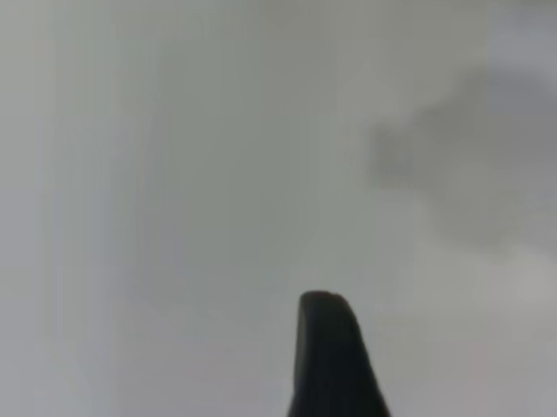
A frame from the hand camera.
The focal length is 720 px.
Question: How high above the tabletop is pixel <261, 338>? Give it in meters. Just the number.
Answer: 0.000

